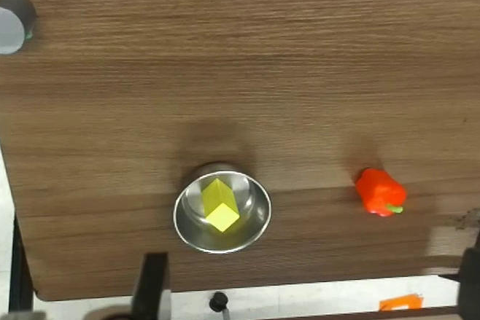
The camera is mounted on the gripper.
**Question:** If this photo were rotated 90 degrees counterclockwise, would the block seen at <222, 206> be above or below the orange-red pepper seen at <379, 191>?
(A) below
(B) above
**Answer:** A

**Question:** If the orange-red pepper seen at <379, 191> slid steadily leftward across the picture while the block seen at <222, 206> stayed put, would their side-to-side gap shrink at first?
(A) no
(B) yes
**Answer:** B

